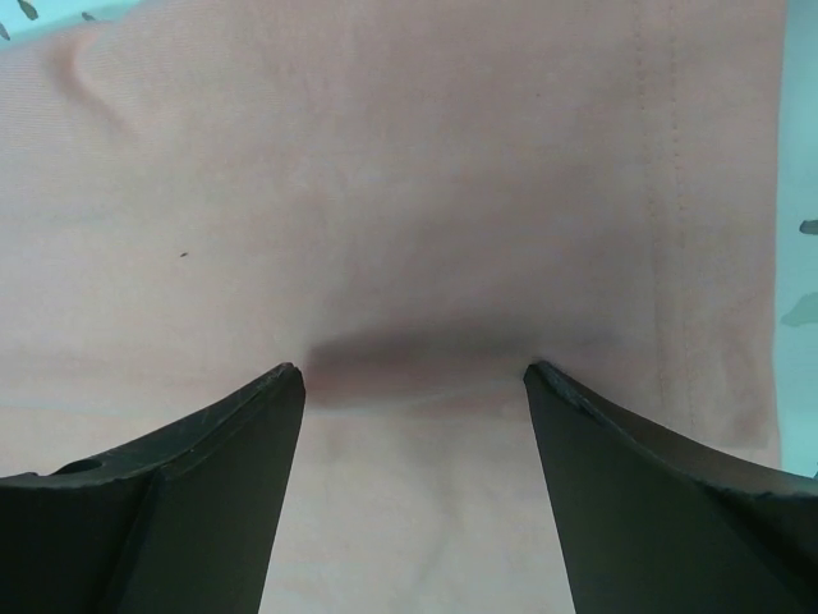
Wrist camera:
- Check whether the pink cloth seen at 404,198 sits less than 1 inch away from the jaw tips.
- No
